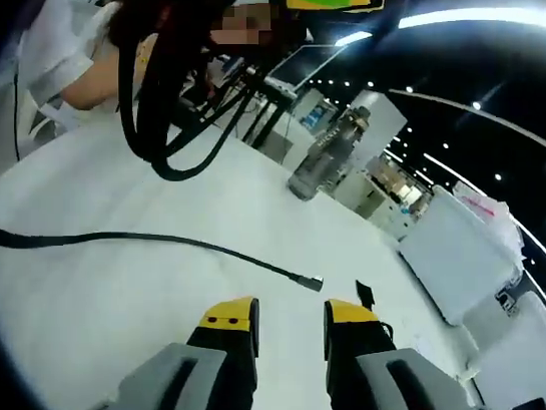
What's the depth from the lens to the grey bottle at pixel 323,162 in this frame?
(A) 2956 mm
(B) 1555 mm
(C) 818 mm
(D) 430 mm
(D)
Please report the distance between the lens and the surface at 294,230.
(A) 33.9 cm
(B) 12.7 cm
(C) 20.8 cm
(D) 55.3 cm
(A)
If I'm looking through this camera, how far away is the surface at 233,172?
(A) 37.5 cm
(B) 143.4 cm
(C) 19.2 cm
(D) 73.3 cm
(A)
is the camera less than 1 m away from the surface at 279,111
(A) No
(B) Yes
(B)
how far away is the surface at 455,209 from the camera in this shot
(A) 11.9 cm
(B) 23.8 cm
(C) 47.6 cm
(C)
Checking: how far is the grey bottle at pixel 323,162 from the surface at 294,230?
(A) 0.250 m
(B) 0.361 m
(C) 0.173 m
(C)
